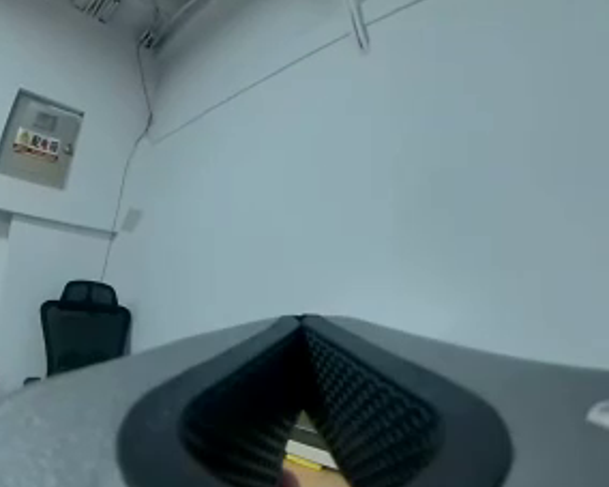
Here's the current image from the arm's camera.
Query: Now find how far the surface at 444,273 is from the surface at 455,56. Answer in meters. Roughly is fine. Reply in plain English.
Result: distance from the surface at 455,56 to the surface at 444,273 is roughly 0.6m
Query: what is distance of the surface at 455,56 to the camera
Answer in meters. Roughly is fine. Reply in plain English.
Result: Measured from the camera, the surface at 455,56 is 0.8m away.
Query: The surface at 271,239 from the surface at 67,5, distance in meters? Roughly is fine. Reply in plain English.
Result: distance from the surface at 271,239 to the surface at 67,5 is roughly 2.3m
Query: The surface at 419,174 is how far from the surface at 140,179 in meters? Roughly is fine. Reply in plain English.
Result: The distance from the surface at 140,179 to the surface at 419,174 is 1.8m.
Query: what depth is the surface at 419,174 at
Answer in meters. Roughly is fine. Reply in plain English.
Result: From the lens, the surface at 419,174 is about 0.9m away.
